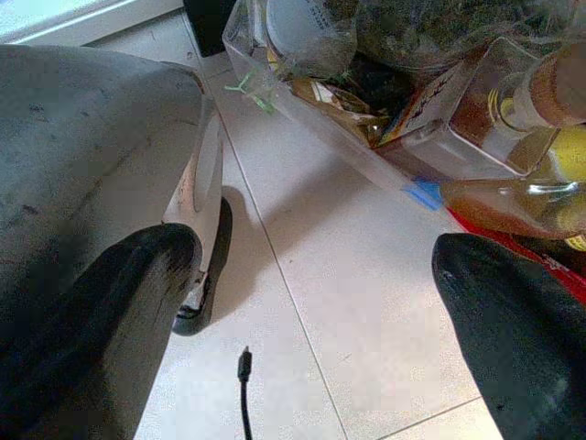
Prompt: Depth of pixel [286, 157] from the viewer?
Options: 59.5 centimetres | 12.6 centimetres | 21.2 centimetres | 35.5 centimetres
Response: 59.5 centimetres

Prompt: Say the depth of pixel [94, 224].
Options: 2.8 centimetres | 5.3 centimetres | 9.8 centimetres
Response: 9.8 centimetres

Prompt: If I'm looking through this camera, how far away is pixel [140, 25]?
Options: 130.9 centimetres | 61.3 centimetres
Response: 61.3 centimetres

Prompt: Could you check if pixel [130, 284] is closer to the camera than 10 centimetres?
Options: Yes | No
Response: Yes

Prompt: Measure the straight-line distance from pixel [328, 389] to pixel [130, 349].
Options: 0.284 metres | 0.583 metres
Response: 0.583 metres

